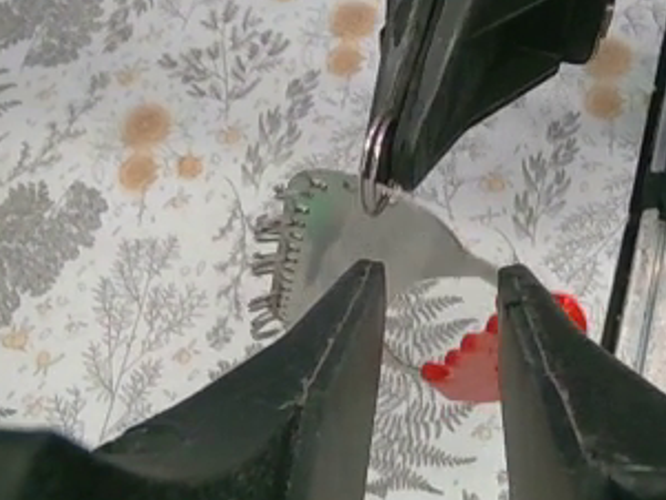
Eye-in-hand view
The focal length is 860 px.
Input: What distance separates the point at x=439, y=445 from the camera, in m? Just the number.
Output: 0.535
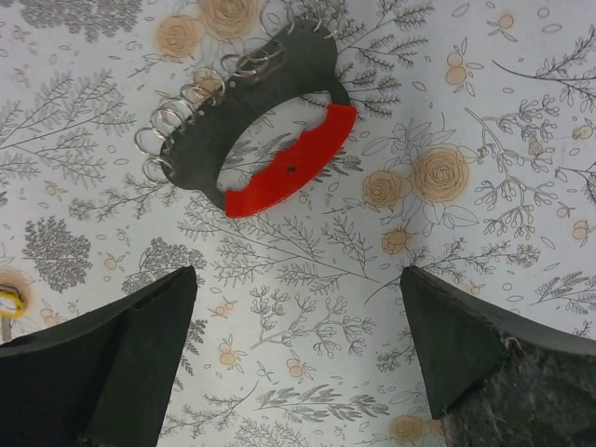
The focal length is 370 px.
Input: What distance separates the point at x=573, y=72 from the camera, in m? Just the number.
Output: 0.232
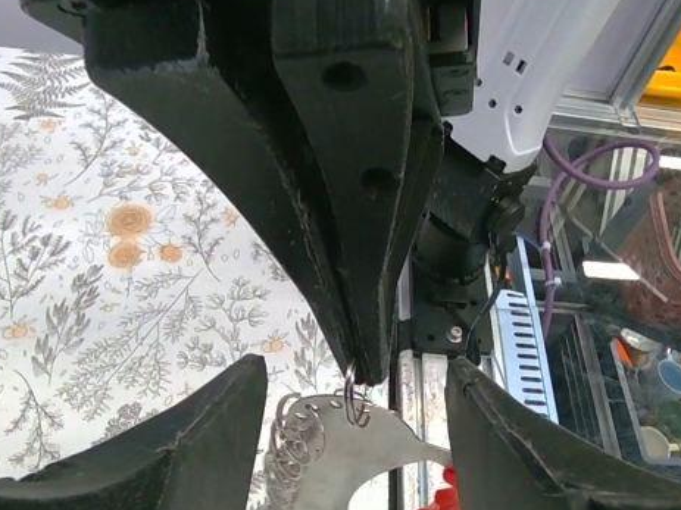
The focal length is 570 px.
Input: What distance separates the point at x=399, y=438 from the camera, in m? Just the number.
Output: 0.185
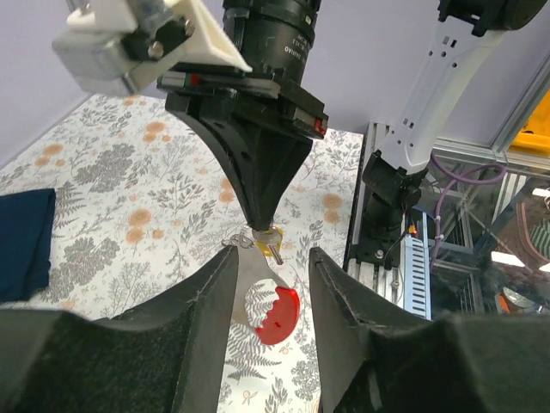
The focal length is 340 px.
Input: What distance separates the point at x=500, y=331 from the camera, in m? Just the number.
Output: 0.034
